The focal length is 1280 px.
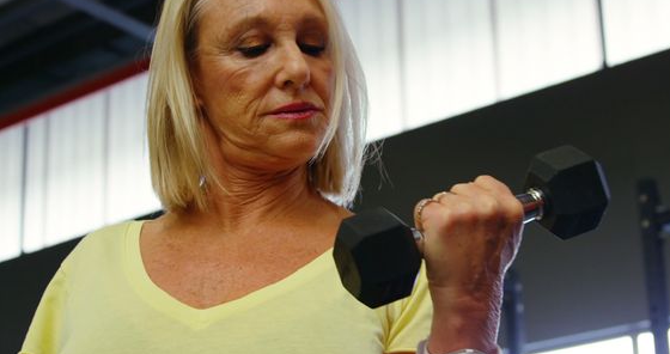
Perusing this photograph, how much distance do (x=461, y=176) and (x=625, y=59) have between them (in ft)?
3.27

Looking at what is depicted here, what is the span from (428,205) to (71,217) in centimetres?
732

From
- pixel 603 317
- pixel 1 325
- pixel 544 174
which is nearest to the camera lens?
pixel 544 174

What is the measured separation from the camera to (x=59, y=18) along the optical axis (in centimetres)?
865

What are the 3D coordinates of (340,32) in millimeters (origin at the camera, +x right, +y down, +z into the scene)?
(6, -145, 1294)

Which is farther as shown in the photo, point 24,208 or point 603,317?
point 24,208

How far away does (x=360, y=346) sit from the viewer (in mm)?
1102

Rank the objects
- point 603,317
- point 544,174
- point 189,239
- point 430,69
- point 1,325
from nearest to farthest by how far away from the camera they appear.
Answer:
point 544,174, point 189,239, point 603,317, point 430,69, point 1,325

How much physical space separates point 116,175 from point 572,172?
7.00 metres

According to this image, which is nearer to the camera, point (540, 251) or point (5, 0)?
point (540, 251)

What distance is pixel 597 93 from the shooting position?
5845 mm

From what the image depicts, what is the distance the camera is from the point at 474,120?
625cm

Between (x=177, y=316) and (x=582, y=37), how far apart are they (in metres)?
5.10

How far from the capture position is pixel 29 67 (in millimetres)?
8873

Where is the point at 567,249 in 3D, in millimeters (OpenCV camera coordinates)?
(1062, 332, 5791)

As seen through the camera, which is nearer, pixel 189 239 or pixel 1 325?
pixel 189 239

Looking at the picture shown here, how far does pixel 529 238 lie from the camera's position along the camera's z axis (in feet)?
19.6

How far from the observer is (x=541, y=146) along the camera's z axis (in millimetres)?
5901

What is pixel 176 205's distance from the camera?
4.40 feet

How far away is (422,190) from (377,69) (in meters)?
0.84

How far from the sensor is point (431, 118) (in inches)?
259

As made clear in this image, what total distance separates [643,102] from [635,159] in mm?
262

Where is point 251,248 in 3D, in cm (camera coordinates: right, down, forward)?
(-8, 7, 124)
